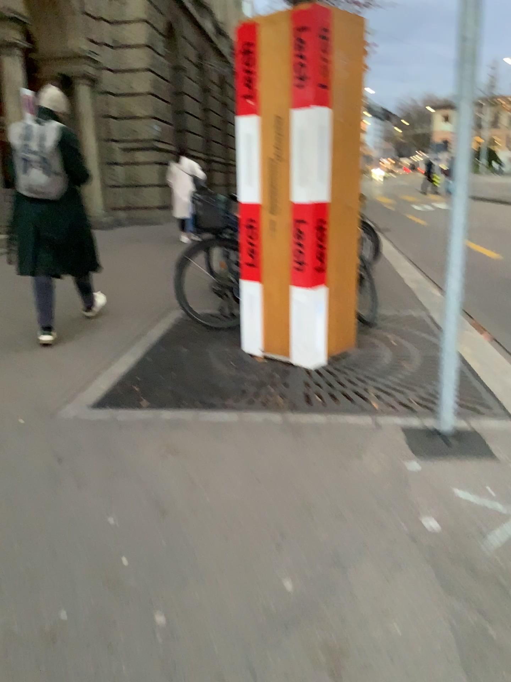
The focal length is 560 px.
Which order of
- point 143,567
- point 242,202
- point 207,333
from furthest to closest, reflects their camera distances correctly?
point 207,333, point 242,202, point 143,567

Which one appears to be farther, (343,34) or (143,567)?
(343,34)

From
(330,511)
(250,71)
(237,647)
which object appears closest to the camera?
(237,647)

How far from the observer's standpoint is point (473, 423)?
8.83ft

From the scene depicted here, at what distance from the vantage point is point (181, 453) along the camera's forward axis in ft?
7.99

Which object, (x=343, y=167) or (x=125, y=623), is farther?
(x=343, y=167)

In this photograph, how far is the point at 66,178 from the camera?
3.96 meters

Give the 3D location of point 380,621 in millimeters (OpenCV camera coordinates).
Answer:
(334, 759, 1494)

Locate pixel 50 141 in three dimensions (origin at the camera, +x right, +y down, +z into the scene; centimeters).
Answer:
(-138, -130, 381)

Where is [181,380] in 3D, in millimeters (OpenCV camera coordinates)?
(-433, 280, 3334)

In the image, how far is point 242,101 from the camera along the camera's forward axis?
340 cm

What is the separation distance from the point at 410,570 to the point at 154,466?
110 centimetres

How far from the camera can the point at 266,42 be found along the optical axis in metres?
3.22

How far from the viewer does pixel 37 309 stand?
3.99 meters

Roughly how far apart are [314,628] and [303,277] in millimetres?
2239

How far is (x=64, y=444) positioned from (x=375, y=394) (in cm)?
161

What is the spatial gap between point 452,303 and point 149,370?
193 centimetres

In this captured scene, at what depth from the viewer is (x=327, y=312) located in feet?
11.2

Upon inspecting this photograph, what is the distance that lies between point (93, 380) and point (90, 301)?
1.33 metres

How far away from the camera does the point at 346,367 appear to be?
11.5ft

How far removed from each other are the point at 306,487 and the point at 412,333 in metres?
2.33

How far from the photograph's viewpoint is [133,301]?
16.2 feet

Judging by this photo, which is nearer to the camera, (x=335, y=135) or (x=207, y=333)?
(x=335, y=135)
